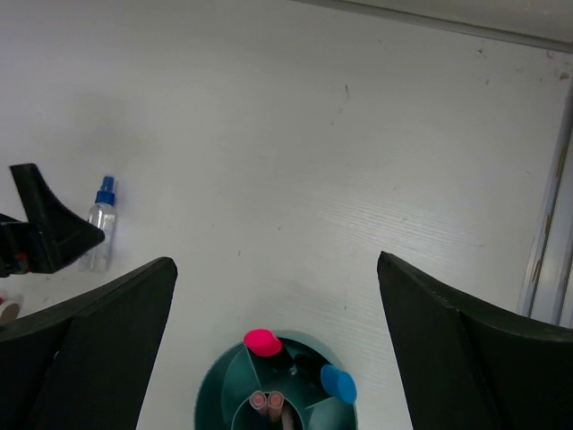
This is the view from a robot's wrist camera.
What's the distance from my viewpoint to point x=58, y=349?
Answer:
About 74 mm
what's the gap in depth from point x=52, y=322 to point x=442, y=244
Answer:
About 334 mm
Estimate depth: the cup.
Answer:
About 355 mm
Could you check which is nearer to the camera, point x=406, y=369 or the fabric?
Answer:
No fabric in this image
